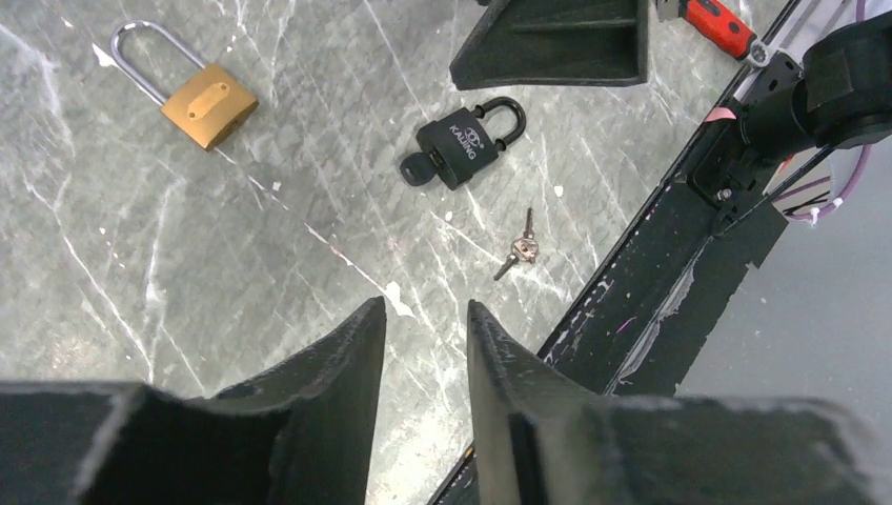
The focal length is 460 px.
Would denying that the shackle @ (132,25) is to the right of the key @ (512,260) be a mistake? no
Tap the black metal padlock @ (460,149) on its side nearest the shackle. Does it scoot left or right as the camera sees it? right
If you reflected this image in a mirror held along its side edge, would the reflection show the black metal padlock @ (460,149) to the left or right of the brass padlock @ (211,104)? left
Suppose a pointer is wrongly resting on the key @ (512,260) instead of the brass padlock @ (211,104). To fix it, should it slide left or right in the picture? left
